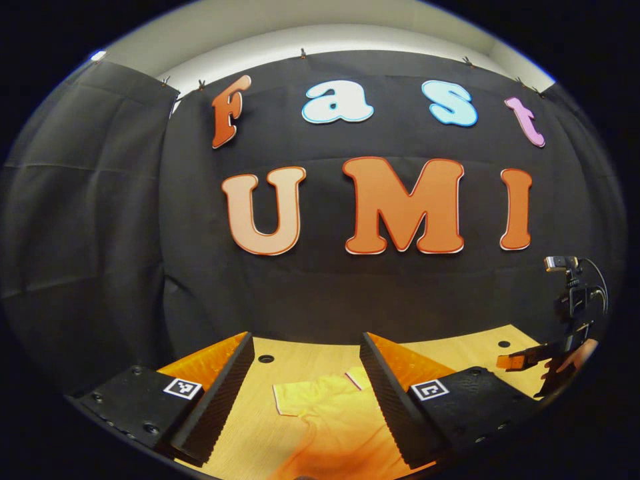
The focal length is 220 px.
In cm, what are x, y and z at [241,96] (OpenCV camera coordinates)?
(-32.2, -69.8, 66.4)

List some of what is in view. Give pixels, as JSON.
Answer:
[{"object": "stand", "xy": [572, 294]}]

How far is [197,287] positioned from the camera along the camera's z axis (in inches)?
28.39

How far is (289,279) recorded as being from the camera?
29.57 inches

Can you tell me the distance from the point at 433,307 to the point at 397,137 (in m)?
0.65

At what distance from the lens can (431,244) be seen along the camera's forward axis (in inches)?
23.66

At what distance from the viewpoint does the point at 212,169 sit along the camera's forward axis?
2.444ft

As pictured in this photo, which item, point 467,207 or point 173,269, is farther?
point 173,269

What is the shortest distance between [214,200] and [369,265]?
64.0 centimetres

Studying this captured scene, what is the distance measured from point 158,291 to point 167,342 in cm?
26.0

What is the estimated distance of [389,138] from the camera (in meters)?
0.58

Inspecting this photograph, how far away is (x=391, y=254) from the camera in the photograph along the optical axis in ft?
2.16

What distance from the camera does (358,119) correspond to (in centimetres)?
58.5

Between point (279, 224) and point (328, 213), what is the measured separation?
0.17m

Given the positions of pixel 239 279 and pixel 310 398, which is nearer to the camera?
pixel 310 398

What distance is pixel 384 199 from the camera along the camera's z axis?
2.040ft

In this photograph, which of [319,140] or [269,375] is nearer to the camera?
[269,375]

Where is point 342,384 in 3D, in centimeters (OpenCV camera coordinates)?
(6.8, 44.7, 45.8)
